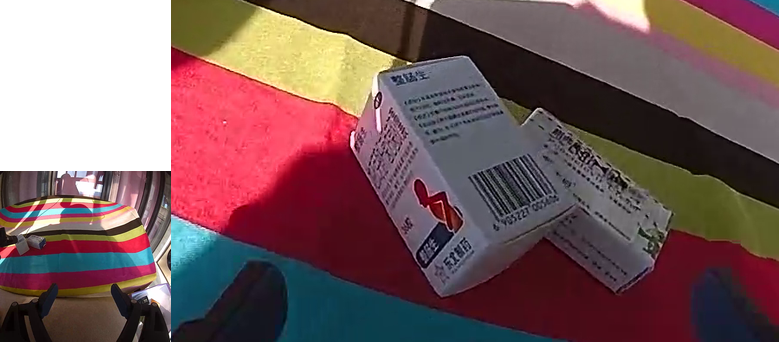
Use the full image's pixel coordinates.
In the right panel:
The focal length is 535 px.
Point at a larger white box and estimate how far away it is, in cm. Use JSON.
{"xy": [461, 175], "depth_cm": 15.4}
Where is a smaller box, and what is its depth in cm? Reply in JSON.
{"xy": [603, 222], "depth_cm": 18.9}
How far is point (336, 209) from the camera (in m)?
0.17
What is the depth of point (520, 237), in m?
0.15
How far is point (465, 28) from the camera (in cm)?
27.2
